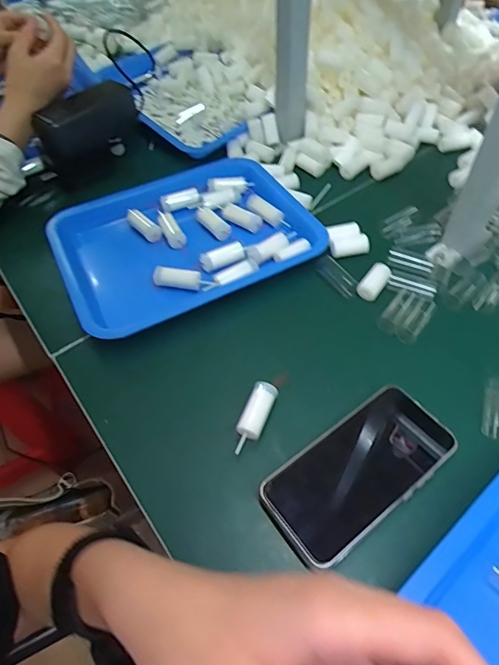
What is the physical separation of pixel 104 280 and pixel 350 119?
0.424 metres

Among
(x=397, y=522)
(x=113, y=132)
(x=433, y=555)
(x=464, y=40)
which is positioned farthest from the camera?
(x=464, y=40)

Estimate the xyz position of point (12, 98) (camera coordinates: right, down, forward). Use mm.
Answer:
(-302, -298, 554)

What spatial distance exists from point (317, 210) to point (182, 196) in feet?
0.571

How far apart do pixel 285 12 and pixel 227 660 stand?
631 millimetres

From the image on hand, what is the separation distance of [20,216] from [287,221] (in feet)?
1.153

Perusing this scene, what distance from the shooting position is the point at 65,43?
21.62 inches

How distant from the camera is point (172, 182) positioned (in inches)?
22.33

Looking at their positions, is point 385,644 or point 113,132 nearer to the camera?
point 385,644

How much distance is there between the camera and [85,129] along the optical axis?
1.906 feet

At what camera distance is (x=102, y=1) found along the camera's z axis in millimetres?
1023

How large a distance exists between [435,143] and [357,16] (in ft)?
0.712

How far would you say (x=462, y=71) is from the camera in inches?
26.91

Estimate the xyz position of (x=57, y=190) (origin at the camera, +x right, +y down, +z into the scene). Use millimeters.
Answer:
(-267, -197, 606)

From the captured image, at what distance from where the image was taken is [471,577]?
11.93 inches

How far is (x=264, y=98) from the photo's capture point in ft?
2.089

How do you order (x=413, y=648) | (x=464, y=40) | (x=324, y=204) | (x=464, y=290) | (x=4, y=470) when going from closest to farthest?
(x=413, y=648) < (x=464, y=290) < (x=324, y=204) < (x=464, y=40) < (x=4, y=470)

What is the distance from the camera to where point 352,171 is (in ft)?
1.976

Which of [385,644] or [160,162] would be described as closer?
[385,644]

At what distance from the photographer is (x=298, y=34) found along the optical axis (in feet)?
1.780

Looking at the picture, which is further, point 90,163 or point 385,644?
point 90,163

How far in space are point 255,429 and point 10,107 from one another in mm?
520

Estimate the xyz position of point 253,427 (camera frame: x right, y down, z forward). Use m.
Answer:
(0.003, 0.081, 0.371)
